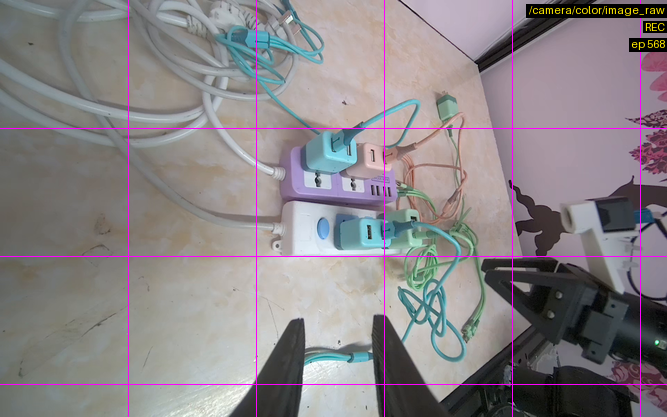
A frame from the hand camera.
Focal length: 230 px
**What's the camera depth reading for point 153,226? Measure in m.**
Approximately 0.187 m.

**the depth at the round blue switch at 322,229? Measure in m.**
Around 0.241 m.

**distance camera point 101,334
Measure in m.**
It's about 0.160 m away.

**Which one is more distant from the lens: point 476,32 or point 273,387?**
Probably point 476,32.

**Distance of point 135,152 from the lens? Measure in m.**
Looks like 0.190 m.

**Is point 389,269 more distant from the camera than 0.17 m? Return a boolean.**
true

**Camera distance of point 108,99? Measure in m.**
Estimated at 0.186 m.

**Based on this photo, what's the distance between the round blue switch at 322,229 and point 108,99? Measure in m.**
I'd say 0.205 m.

